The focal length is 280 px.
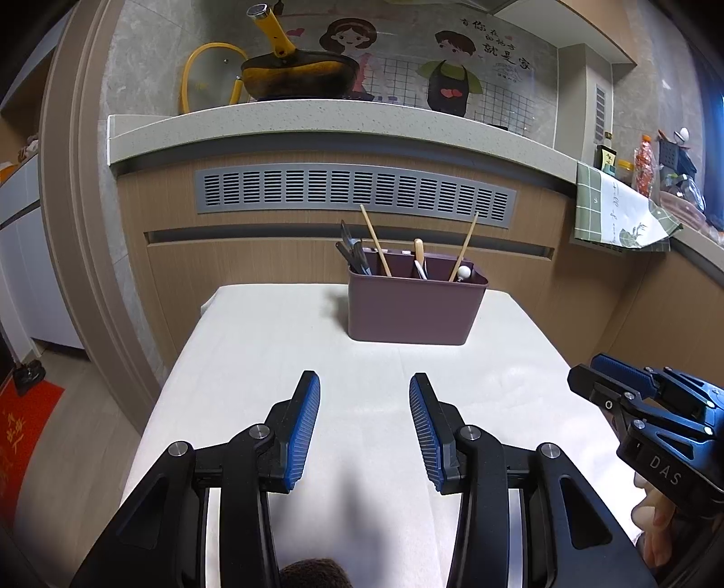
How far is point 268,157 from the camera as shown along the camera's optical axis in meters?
0.393

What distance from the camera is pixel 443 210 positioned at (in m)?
0.468

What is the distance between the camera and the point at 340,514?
189mm

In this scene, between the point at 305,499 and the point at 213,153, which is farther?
the point at 213,153

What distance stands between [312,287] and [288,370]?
212 mm

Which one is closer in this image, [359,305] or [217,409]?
[217,409]

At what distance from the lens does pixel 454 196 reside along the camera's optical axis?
0.454 metres

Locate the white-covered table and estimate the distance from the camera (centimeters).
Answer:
(272, 362), 34.1 centimeters

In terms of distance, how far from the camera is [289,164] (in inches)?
15.87

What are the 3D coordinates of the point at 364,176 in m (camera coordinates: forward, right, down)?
(0.426, 0.002, -0.215)

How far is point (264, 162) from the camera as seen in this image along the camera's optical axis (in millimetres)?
396

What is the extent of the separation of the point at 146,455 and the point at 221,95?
1.004 metres

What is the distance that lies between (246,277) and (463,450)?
50.8 centimetres

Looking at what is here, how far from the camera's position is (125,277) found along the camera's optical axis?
0.429 m

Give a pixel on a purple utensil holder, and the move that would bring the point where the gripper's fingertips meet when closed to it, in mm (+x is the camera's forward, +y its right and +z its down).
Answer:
(414, 308), offset (230, 68, -32)

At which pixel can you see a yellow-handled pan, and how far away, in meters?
[299,73], 0.433 meters

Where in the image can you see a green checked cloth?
(620, 208)

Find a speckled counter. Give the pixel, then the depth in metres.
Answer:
(317, 120), 0.350 metres

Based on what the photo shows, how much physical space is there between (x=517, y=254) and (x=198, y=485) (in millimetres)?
624

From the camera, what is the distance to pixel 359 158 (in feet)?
1.349

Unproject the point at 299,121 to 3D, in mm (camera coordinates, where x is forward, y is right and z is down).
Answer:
(348, -97, -280)

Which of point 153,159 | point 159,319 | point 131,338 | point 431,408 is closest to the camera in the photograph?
point 431,408

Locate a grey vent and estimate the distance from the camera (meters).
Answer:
[358,192], 0.440 meters
